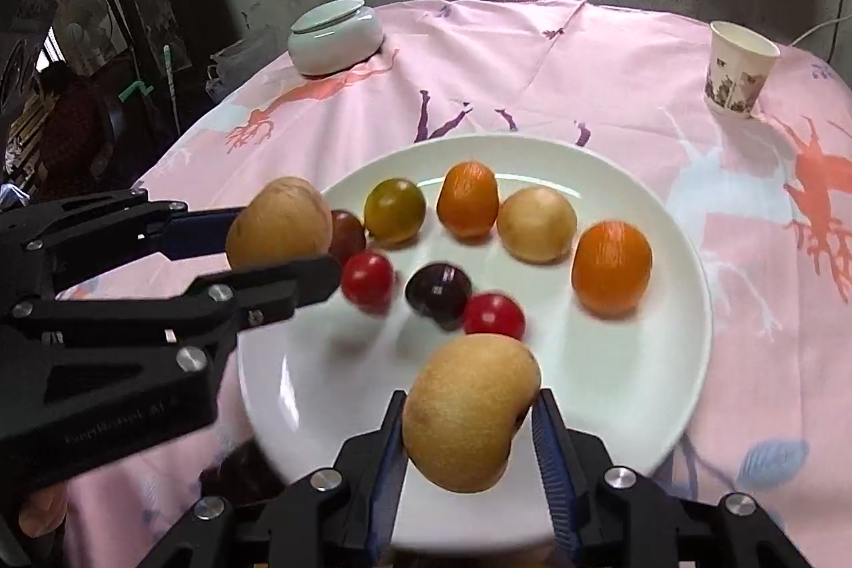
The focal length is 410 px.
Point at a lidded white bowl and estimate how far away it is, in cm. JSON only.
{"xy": [334, 36], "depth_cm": 43.1}
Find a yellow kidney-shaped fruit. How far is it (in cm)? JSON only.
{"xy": [471, 410], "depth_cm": 9.2}
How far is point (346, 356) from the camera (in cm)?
22.0
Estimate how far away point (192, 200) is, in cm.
34.9
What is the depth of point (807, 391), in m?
0.168
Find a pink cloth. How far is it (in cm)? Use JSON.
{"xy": [814, 330], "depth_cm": 18.7}
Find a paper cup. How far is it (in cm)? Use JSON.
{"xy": [741, 67], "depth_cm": 26.3}
